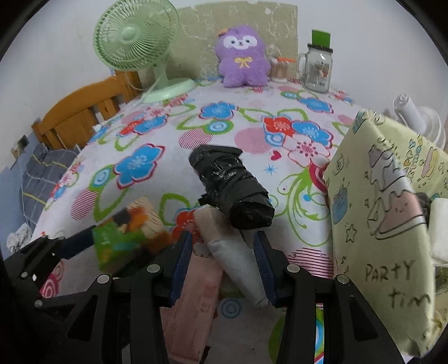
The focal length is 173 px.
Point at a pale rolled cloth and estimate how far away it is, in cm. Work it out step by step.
Location: (238, 251)
Endpoints: (220, 266), (248, 245)
Apparent size = √((248 - 220)² + (266 - 245)²) = 35 px
Physical size ≈ 2.6 cm
Distance = focal length · physical size / apparent size = 173 · 2.6 / 35 = 12.9 cm
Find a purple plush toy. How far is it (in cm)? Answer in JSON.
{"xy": [241, 57], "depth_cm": 33.7}
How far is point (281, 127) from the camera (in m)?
0.25
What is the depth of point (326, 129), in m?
0.24
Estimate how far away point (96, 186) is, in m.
0.21
